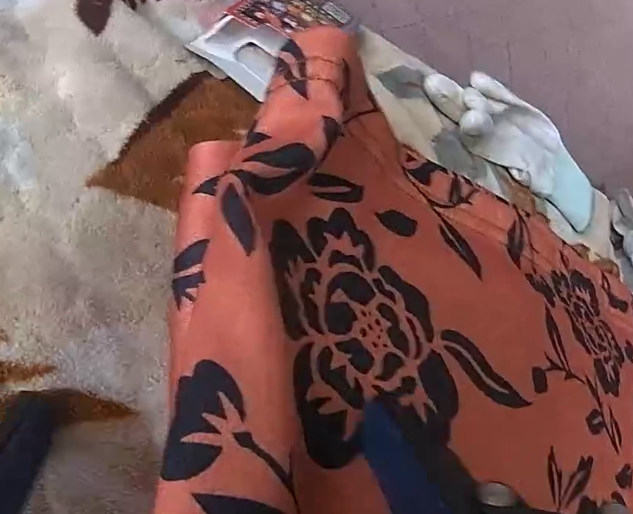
(1) Which one's further back, the surface at x=97, y=195 or the surface at x=349, y=145?
Solution: the surface at x=349, y=145
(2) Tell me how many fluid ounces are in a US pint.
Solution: 16 US fluid ounces.
(3) Check: the surface at x=505, y=300 nearer than 4 inches to camera? Answer yes or no.
Solution: no
(4) What's the camera depth reading for the orange floral cloth @ x=359, y=328, in inches?
Solution: 5.5 inches
(5) What's farther from the viewpoint: the surface at x=279, y=188 or the surface at x=154, y=130?
Solution: the surface at x=154, y=130
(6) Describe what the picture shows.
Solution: A piece of orange fabric with a black flower print lies partly folded on a fluffy patterned blanket, with a white glove and a package behind it and dark gripper fingers at the bottom.
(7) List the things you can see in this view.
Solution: There is an orange cloth with black flowers, a fluffy beige and brown blanket, a white glove, a package with a colorful label, and parts of a dark gripper.
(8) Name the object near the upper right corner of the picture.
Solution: It looks like a white glove with a pale blue cuff.
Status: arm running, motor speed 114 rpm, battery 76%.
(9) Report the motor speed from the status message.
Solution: The motor speed is 114 rpm.
